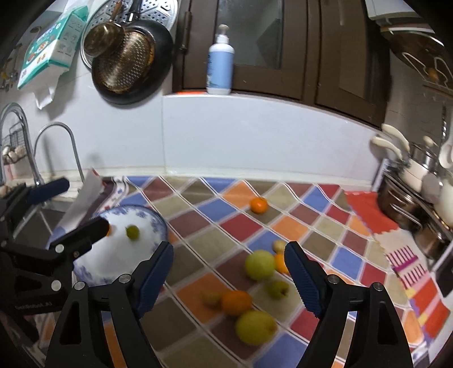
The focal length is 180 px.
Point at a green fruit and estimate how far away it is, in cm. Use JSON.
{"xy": [260, 263], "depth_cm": 24.0}
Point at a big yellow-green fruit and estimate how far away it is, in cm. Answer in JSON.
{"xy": [255, 327], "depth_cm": 15.0}
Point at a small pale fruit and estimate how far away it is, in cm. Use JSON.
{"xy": [279, 245], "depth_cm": 29.4}
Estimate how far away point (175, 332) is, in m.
0.169
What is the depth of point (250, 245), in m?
0.318
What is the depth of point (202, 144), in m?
0.420
